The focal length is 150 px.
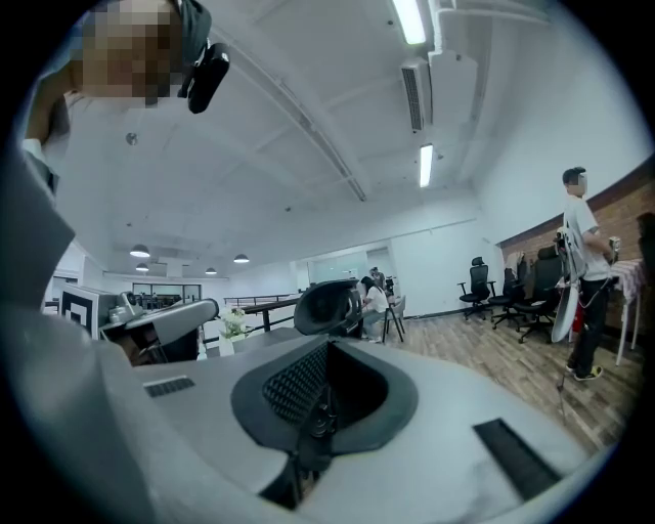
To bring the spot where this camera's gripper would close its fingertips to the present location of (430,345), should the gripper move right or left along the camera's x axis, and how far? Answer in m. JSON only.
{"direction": "right", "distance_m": 1.483}

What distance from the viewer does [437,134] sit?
70.09 inches

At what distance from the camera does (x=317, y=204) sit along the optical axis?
408.3cm

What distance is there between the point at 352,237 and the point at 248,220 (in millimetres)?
3157

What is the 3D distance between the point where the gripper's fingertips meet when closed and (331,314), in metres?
0.433

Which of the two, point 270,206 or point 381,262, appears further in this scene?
point 381,262

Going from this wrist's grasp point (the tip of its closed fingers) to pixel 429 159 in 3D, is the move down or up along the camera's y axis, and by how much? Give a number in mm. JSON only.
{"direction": "up", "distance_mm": 1563}

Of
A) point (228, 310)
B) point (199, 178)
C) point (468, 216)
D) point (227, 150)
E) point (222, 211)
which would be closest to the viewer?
point (228, 310)

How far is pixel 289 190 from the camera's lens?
342.8 centimetres

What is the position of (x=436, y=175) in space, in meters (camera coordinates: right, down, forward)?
(2.369, -1.839, 2.786)

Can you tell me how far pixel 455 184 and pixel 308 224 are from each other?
4143 millimetres

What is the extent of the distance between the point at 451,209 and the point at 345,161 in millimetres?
2660

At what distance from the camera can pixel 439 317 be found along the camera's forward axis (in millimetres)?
2886

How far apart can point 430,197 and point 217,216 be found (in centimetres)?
562.5

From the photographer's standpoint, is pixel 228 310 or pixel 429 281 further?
pixel 429 281

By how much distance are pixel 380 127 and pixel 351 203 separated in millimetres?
2242

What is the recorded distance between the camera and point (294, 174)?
2953mm

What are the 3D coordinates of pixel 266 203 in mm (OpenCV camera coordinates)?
(-1661, -1443, 3756)

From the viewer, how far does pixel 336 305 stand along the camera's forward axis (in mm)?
530

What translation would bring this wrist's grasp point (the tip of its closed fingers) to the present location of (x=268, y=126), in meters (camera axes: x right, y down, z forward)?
(-0.902, -2.010, 1.679)

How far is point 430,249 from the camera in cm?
320.7

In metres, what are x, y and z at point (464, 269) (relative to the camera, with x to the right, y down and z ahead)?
(3.015, 0.261, 2.818)

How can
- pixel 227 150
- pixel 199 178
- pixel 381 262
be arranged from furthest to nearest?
pixel 381 262 > pixel 199 178 > pixel 227 150

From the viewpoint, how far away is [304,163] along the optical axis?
8.790 ft

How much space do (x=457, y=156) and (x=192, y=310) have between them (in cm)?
388.0

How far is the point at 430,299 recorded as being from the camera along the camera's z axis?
124.71 inches

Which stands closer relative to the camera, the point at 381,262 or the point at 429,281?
the point at 429,281
